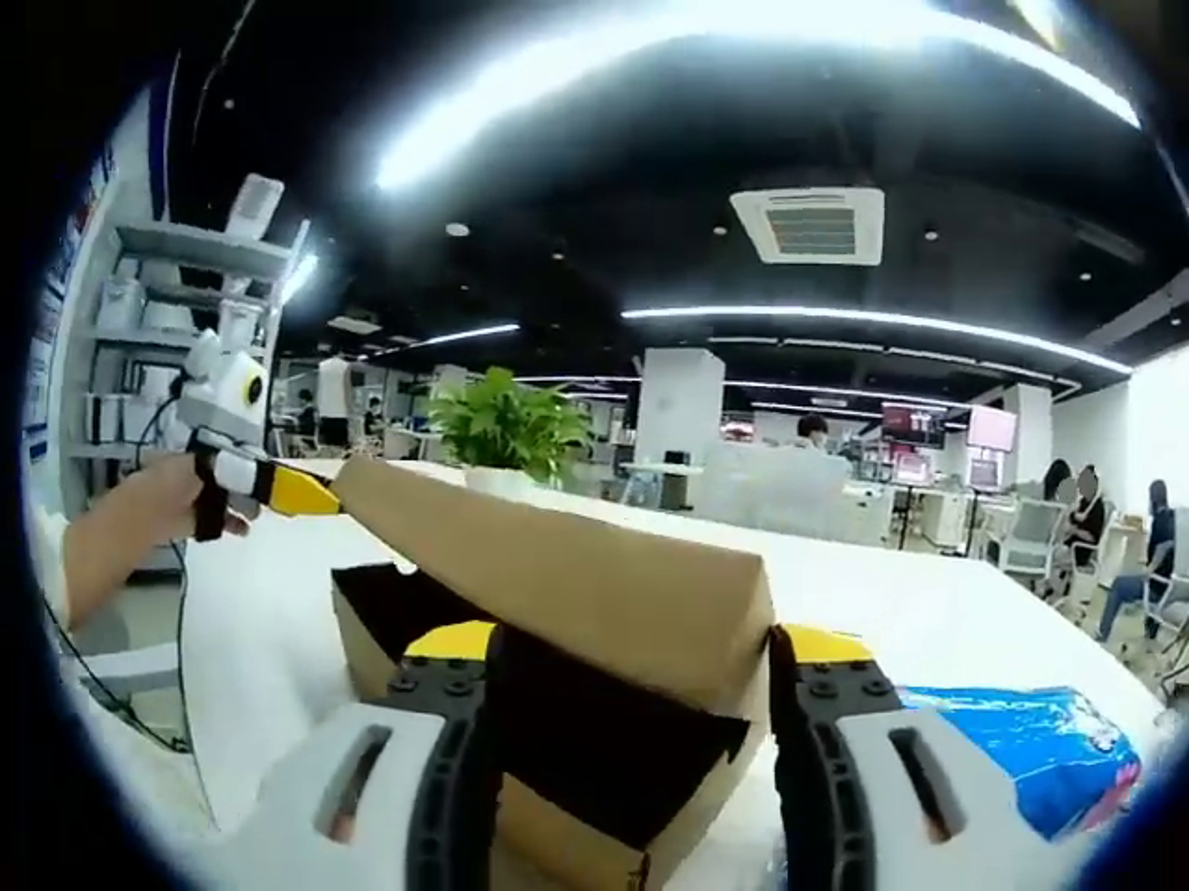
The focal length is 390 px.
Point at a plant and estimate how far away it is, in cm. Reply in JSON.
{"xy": [496, 422], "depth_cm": 72.3}
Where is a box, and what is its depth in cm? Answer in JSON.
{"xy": [638, 620], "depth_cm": 6.2}
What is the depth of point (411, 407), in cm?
520.9
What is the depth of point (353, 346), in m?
4.870
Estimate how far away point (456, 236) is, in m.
2.805
